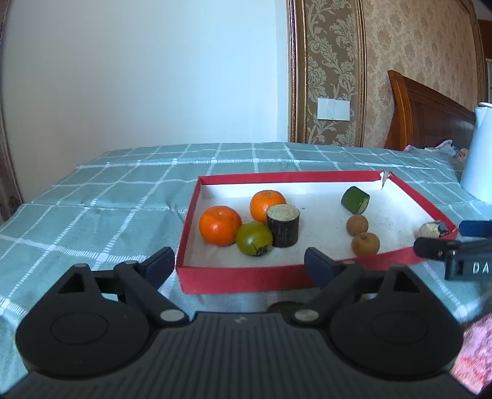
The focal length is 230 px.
Is the width of the green citrus fruit at (253,237) above 0.9 in? True or false? True.
What's the physical length of the dark cut cylinder at (282,218) in inches? No need to be exact. Tell me briefly. It comes to about 2 in.
Need to know the nearer one: the dark cut cylinder at (282,218) or the red-rimmed white tray at (395,212). Tell me briefly. The dark cut cylinder is closer to the camera.
I'd like the distance from the camera to the green citrus fruit at (253,237). Measure in inches. No need to be exact. Tell me briefly. Maybe 8 in.
